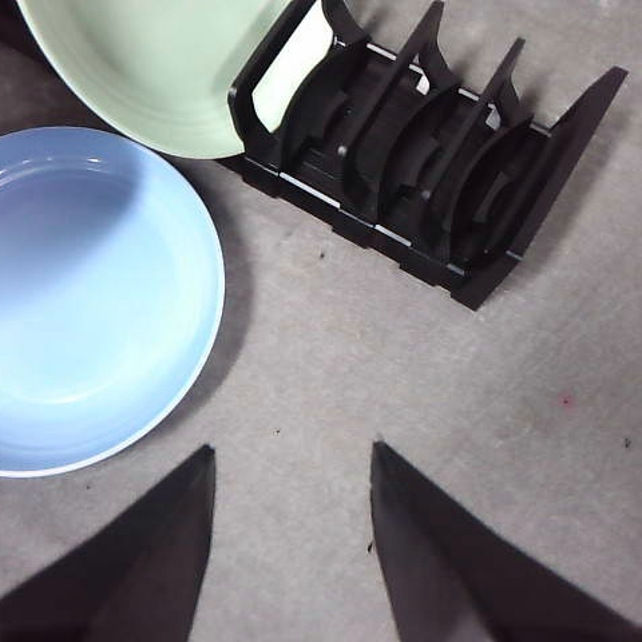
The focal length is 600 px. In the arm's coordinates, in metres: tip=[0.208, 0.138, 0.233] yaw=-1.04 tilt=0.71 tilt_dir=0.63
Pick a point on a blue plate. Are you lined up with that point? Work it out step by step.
Blue plate: at (43, 294)
Where the gripper would land if it went straight down: (323, 505)
Gap right in the image ≈ -0.159 m
Gap up in the image ≈ 0.116 m
Image right, in the arm's axes = (cos(yaw), sin(yaw)) = (cos(-1.04), sin(-1.04)) = (0.506, -0.862)
Image up, in the arm's axes = (-sin(yaw), cos(yaw)) = (0.862, 0.506)
Move = gap right * image right + gap up * image up = -0.159 * (0.506, -0.862) + 0.116 * (0.862, 0.506) = (0.020, 0.196) m
New position = tip + move = (0.208, 0.138) + (0.020, 0.196) = (0.228, 0.334) m
Length of the move = sqrt(0.020^2 + 0.196^2) = 0.197 m
Lined up (within 0.02 m)? 0.197 >= 0.02, so no
